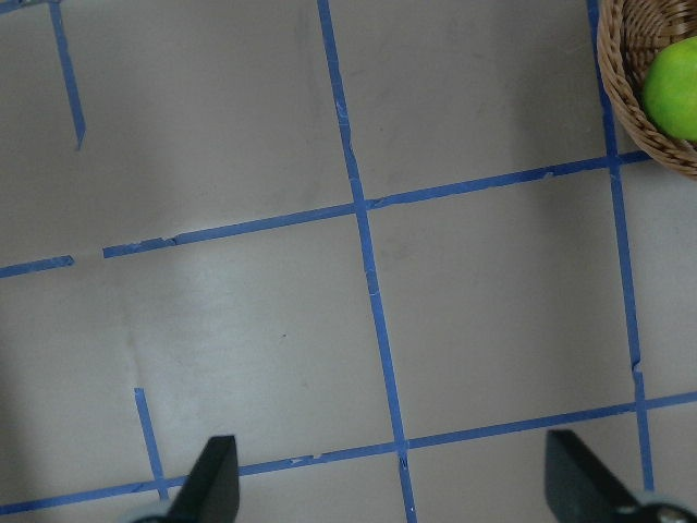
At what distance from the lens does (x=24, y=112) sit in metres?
0.47

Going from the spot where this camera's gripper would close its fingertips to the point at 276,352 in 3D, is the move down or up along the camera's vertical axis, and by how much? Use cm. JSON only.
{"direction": "down", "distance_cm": 3.1}

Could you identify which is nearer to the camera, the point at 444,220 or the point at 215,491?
the point at 215,491

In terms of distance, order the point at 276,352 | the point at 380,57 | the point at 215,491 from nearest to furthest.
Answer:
the point at 215,491 → the point at 380,57 → the point at 276,352

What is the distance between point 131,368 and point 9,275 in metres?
0.15

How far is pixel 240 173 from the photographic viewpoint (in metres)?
0.47

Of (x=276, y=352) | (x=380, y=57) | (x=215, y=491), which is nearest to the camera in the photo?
(x=215, y=491)

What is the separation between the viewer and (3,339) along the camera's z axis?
499 millimetres

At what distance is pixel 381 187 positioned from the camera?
47.2cm

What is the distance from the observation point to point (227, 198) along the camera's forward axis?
0.48 meters

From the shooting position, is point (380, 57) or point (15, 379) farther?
point (15, 379)

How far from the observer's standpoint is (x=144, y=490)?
51.4cm

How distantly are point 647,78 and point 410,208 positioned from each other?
0.732 feet

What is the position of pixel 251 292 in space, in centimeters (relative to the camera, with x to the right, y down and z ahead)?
(-9.6, 3.0, 48.7)

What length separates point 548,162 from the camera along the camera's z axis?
0.47 meters

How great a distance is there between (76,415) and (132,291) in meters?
0.14

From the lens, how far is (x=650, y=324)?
48.1cm

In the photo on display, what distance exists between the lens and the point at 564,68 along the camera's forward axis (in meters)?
0.46

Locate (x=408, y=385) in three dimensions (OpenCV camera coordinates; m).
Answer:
(0.057, 0.120, 0.494)

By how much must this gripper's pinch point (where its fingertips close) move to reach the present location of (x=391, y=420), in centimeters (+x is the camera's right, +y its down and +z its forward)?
(2.8, 9.8, 33.8)

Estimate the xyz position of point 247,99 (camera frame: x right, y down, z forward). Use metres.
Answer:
(-0.095, -0.149, 0.466)

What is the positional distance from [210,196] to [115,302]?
0.14m

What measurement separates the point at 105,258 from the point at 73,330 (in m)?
0.08

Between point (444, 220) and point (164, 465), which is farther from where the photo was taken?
point (164, 465)

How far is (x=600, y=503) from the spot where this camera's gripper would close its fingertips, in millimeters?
65

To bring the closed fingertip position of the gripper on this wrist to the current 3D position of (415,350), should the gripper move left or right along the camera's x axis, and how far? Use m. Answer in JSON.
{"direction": "right", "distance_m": 0.051}

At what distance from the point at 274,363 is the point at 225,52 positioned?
294 millimetres
